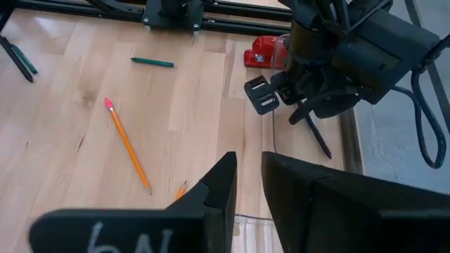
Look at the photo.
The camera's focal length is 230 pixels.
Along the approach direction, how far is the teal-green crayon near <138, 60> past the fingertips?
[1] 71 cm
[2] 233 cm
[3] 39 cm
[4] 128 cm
3
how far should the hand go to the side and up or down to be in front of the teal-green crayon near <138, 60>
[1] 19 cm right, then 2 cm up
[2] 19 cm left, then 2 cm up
2
